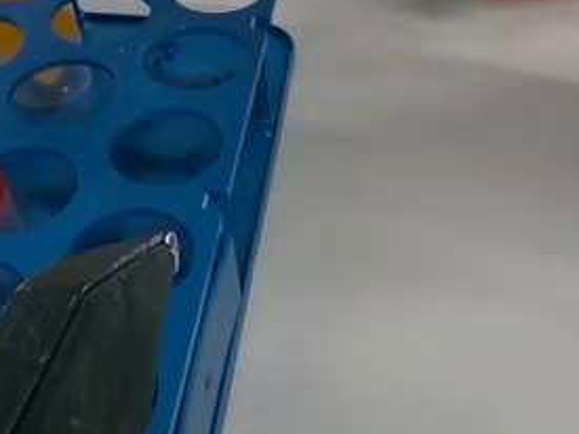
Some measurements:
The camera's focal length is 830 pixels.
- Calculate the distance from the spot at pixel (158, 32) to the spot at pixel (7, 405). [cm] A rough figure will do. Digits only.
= 19
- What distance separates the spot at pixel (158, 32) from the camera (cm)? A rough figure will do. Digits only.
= 24
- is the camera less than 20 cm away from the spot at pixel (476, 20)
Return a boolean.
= False
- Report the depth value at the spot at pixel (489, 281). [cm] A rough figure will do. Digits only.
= 23
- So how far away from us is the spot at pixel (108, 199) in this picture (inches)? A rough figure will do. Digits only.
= 8
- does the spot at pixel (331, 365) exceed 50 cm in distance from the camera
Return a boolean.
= False
